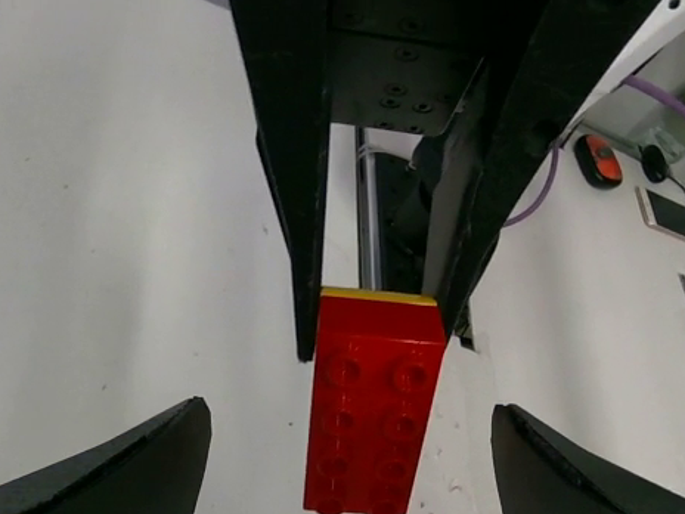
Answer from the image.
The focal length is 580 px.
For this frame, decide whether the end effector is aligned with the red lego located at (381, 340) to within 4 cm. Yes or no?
yes

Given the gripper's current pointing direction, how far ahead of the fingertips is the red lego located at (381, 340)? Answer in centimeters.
Around 0.9 cm to go.

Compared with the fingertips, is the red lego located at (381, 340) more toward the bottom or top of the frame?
The red lego located at (381, 340) is nearer the top of the frame than the fingertips.

